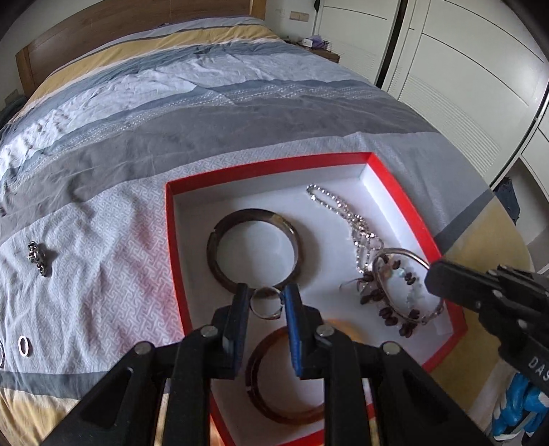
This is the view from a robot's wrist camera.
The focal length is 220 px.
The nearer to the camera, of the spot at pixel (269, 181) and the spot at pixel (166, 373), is the spot at pixel (166, 373).
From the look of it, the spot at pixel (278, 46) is 29.3 inches from the camera.
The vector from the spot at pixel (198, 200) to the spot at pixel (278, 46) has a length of 37.5 inches.
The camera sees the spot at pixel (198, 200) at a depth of 7.2 inches.
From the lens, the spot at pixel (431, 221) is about 8.5 inches away.
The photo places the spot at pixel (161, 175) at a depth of 8.3 inches.
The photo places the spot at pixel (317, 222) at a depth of 7.8 inches.
